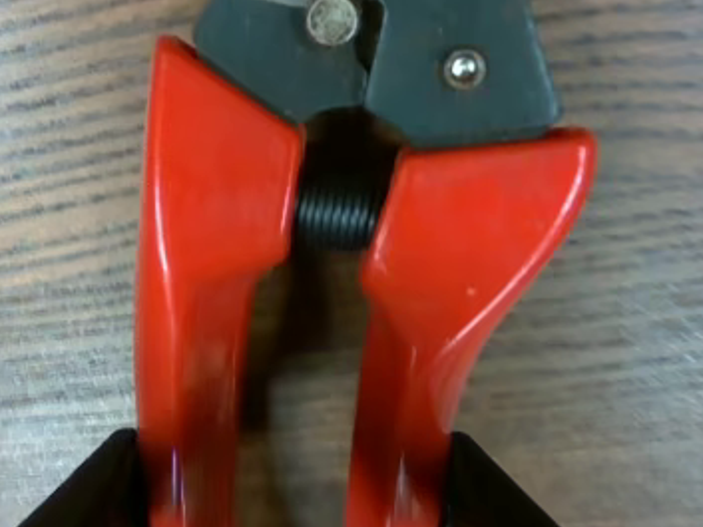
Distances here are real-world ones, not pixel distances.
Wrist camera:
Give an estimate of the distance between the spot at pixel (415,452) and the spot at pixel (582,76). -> 5.1 cm.
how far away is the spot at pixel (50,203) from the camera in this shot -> 8.6 cm.
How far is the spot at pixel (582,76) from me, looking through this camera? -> 8.2 cm.
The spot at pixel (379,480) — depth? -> 8.3 cm.
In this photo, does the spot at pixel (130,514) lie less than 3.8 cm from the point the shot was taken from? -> No.
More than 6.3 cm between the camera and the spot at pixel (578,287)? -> Yes.
